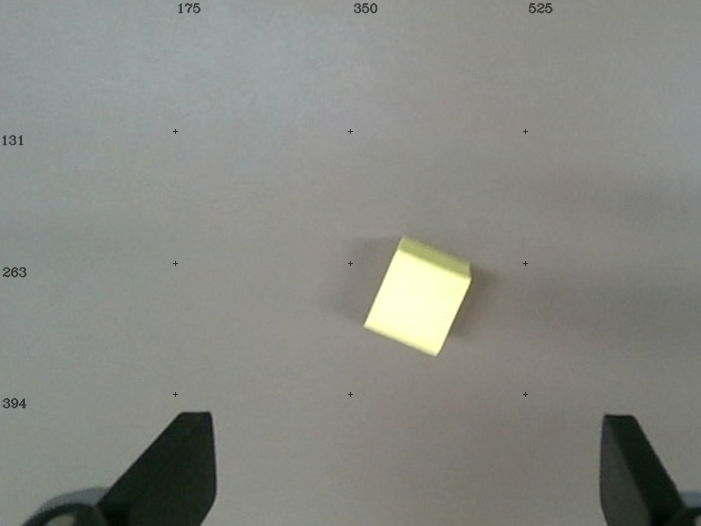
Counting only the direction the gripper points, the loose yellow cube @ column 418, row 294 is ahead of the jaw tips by 32.7 centimetres.
